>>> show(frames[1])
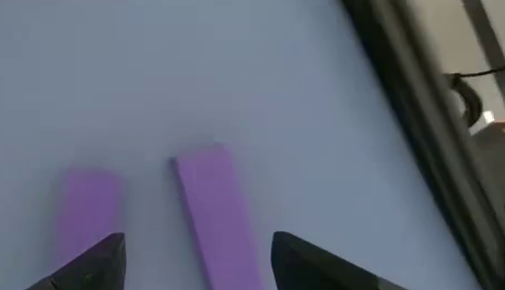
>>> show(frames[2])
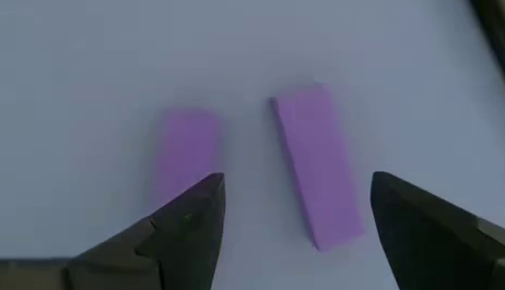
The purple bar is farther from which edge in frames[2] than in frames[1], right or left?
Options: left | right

left

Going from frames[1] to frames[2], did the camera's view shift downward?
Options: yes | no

yes

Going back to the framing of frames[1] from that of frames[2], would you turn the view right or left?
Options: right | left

right

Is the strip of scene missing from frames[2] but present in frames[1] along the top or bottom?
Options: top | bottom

top

